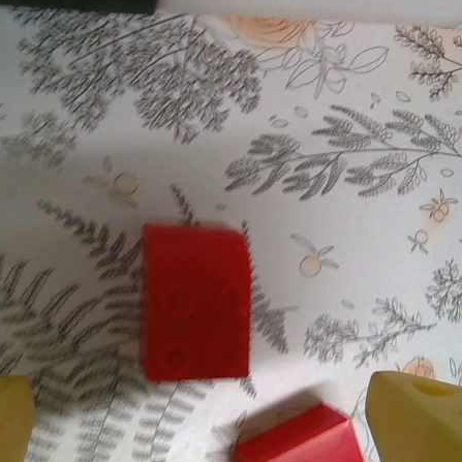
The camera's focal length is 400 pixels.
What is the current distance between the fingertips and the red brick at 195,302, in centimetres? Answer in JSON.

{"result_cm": 3.0}

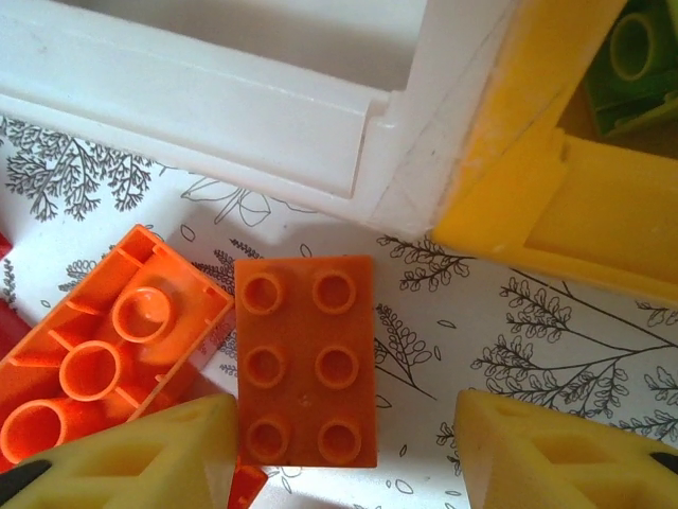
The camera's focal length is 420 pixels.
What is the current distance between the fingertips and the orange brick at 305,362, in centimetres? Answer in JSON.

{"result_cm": 1.5}

